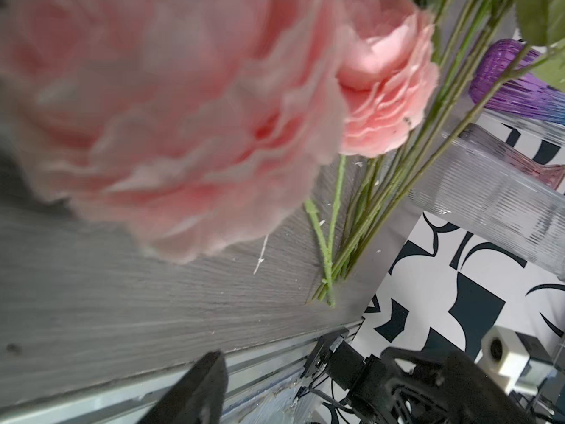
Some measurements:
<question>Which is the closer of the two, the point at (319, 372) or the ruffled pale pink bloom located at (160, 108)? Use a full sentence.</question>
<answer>In the depth comparison of the point at (319, 372) and the ruffled pale pink bloom located at (160, 108), the closer one is the ruffled pale pink bloom located at (160, 108).</answer>
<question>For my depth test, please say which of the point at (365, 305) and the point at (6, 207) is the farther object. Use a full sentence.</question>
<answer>Between the point at (365, 305) and the point at (6, 207), the more distant from the lens is the point at (365, 305).</answer>
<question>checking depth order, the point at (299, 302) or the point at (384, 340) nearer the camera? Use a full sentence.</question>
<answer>In the comparison between the point at (299, 302) and the point at (384, 340), the closer to the camera is the point at (299, 302).</answer>
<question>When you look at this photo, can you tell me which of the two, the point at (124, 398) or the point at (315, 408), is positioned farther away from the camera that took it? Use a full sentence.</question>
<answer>Of the point at (124, 398) and the point at (315, 408), the more remote from the camera is the point at (315, 408).</answer>
